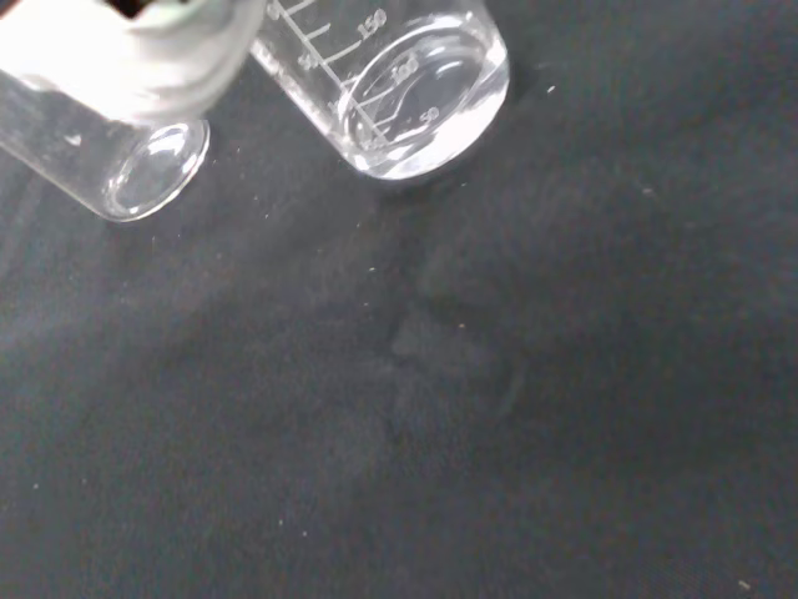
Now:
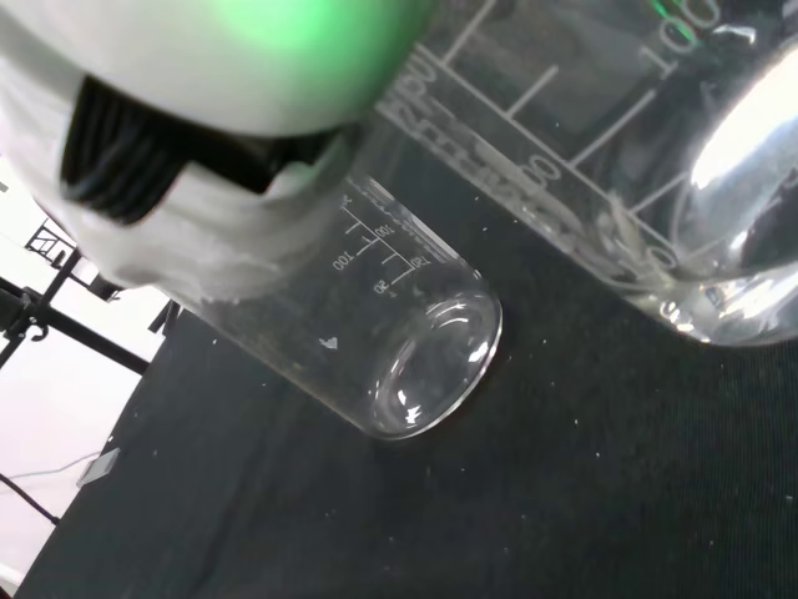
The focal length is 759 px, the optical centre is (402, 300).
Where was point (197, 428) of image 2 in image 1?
out of view
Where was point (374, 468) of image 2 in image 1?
[109, 243]
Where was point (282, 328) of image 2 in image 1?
[33, 127]
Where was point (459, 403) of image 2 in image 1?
[174, 196]
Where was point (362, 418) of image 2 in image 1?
[97, 205]
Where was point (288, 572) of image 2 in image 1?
[40, 319]
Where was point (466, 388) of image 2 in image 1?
[181, 183]
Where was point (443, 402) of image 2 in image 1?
[163, 192]
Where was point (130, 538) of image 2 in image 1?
out of view
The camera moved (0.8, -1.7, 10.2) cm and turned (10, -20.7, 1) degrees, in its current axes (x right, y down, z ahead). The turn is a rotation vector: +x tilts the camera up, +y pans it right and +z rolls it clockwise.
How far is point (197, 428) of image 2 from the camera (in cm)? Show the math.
Same point in image 1: out of view, so can't triangulate
Estimated depth ≈ 38.5 cm
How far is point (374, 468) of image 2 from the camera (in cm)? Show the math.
Same point in image 1: (109, 243)
Lens distortion: small
Corrected for the turn = (109, 243) rotated by (-10, 20.7, -1) degrees = (397, 379)
Shift in y = 379 − 468 = -89 px
Pixels from centre = 379 − 300 = 79 px
Depth = (focal length × move down − pixels from centre × move ahead) ÷ shift = (759 × (-1.7) − 79 × 10.2) ÷ (-89) = (-1290.3 − 805.8) ÷ (-89) = -2096.1 ÷ (-89) = 23.6 cm
